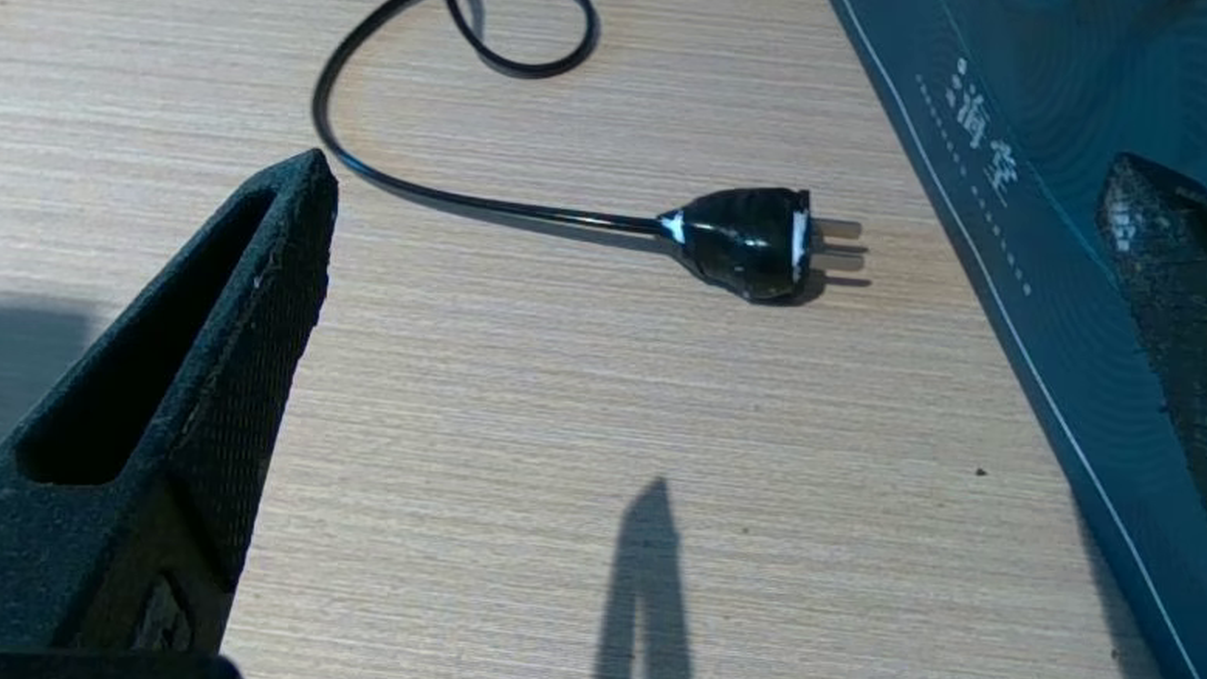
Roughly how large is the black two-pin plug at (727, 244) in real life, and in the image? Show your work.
Actual span: about 4.1 cm
Edges: (673, 244), (814, 244)
Apparent span = 814 - 673 = 141 px
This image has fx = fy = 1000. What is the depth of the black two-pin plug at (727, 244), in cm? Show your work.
Distance from the camera = focal length * actual span / apparent span = 1000 * 4.1 / 141 = 29.1 cm
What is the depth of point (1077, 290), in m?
0.254
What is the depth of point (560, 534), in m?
0.245
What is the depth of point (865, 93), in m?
0.373
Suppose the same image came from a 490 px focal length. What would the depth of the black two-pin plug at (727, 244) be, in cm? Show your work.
Distance from the camera = focal length * actual span / apparent span = 490 * 4.1 / 141 = 14.2 cm
